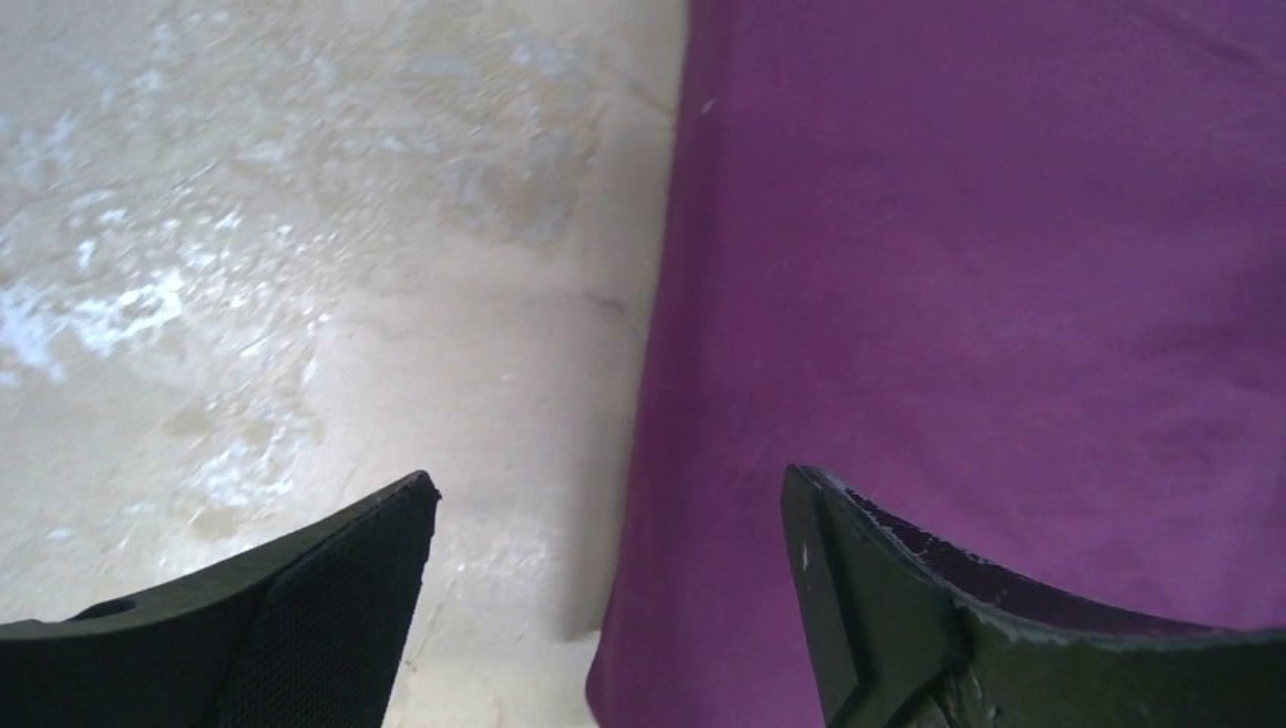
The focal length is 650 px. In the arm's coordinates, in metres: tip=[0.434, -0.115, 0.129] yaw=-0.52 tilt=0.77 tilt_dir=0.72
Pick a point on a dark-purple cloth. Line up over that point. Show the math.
Dark-purple cloth: pixel (971, 322)
Spot straight below the gripper: (540, 397)
Gap right in the image ≈ 0.186 m
Gap up in the image ≈ 0.030 m
Image right, in the arm's axes = (cos(yaw), sin(yaw)) = (cos(-0.52), sin(-0.52)) = (0.868, -0.497)
Image up, in the arm's axes = (-sin(yaw), cos(yaw)) = (0.497, 0.868)
Move = gap right × image right + gap up × image up = 0.186 × (0.868, -0.497) + 0.030 × (0.497, 0.868) = (0.176, -0.066) m
Target = tip + move = (0.434, -0.115) + (0.176, -0.066) = (0.610, -0.181) m
Length of the move = √(0.176² + (-0.066)²) = 0.188 m
Lined up before the move (within 0.02 m)? 0.188 ≥ 0.02, so no
